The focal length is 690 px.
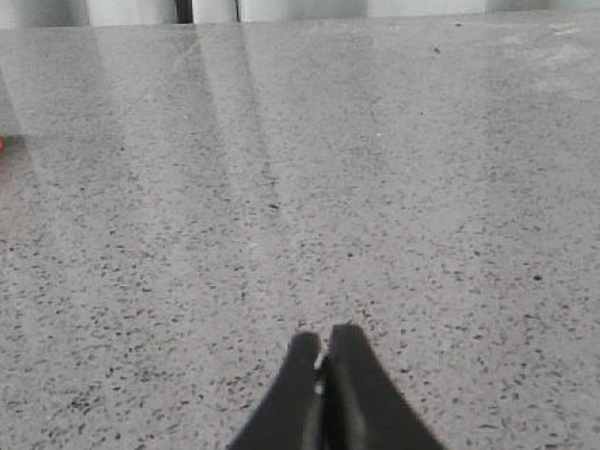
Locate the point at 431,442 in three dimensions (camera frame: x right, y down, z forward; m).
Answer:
(0.015, 0.025, 0.079)

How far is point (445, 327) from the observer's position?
245 millimetres

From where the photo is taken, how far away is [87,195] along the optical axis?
0.357 meters

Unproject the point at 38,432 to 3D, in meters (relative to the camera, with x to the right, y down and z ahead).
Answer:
(-0.080, 0.063, 0.219)

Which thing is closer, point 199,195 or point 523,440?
point 523,440

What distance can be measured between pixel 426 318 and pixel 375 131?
0.577 ft

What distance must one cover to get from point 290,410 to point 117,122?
386 mm

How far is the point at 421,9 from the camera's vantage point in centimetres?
63.1

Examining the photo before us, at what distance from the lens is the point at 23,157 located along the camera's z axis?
1.329 ft

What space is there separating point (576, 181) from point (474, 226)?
0.067 metres

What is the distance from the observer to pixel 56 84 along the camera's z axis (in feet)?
1.711

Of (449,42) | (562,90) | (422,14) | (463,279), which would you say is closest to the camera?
(463,279)

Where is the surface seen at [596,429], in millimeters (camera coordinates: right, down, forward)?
(85, 59, 200)

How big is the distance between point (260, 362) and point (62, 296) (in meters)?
0.093

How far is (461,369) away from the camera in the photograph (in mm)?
227

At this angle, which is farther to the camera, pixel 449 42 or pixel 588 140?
pixel 449 42

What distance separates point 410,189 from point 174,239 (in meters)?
0.114

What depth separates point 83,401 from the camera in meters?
0.229

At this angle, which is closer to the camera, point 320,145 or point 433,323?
point 433,323

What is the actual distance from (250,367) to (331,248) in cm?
7.6

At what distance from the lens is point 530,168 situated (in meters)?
0.343

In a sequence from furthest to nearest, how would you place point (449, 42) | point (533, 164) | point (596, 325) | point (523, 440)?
point (449, 42), point (533, 164), point (596, 325), point (523, 440)

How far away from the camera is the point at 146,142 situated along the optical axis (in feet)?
1.356
